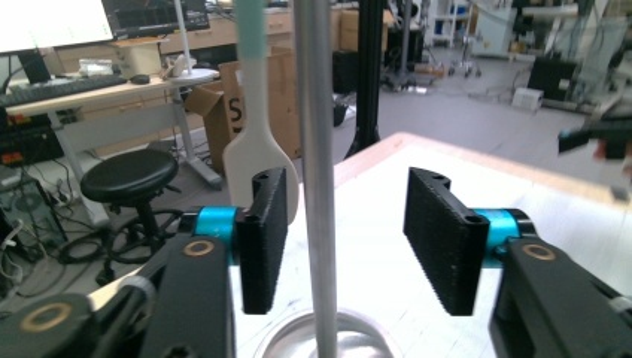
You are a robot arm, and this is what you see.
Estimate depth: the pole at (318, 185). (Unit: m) 0.20 m
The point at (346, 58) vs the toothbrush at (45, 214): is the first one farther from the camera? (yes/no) can't see any toothbrush
